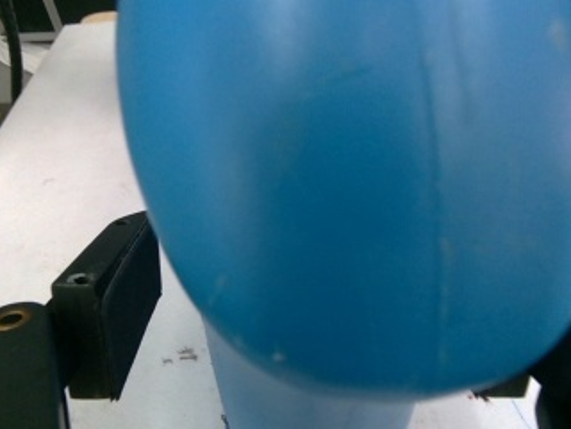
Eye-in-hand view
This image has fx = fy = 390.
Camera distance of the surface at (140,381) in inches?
roughly 6.6 inches
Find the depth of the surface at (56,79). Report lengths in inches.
roughly 13.5 inches
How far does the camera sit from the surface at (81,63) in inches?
roughly 14.4 inches
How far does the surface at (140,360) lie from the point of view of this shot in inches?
roughly 6.8 inches
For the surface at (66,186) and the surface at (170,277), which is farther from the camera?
the surface at (66,186)
